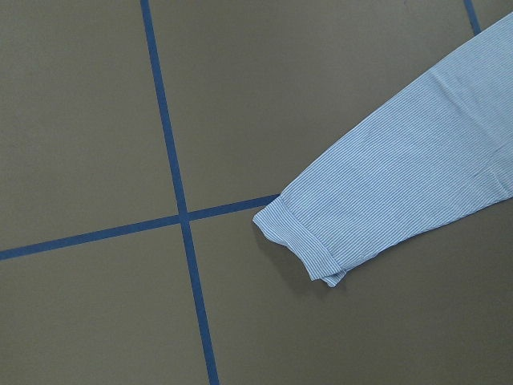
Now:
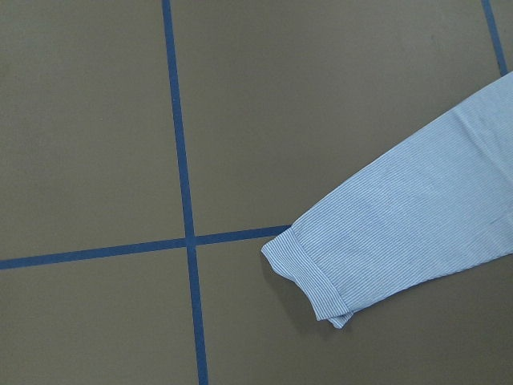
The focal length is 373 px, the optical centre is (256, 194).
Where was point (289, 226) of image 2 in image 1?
[278, 195]
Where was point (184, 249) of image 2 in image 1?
[178, 225]
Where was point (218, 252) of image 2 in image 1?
[211, 225]
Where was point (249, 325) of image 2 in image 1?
[247, 292]
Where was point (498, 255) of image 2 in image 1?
[483, 206]
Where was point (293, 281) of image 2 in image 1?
[285, 246]
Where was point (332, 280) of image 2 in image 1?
[323, 242]
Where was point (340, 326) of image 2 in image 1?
[334, 285]
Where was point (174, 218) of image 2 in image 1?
[166, 196]
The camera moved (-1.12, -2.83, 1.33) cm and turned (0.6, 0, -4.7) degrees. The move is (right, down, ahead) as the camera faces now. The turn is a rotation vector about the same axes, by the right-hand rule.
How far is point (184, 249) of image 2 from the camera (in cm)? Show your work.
In image 1: (178, 225)
Lens distortion: small
Without the rotation = (178, 225) rotated by (-0.6, 0, 4.7) degrees = (175, 222)
Disparity in y = 222 − 249 = -27 px
Pixels from centre = 222 − 194 = 28 px
Depth = (focal length × move down − pixels from centre × move ahead) ÷ disparity = (373 × (-2.83) − 28 × 1.33) ÷ (-27) = (-1055.59 − 37.24) ÷ (-27) = -1092.83 ÷ (-27) = 40.5 cm
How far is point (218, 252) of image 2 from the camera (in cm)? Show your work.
In image 1: (211, 225)
Lens distortion: small
Without the rotation = (211, 225) rotated by (-0.6, 0, 4.7) degrees = (208, 225)
Disparity in y = 225 − 252 = -27 px
Pixels from centre = 225 − 194 = 31 px
Depth = (focal length × move down − pixels from centre × move ahead) ÷ disparity = (373 × (-2.83) − 31 × 1.33) ÷ (-27) = (-1055.59 − 41.23) ÷ (-27) = -1096.82 ÷ (-27) = 40.6 cm
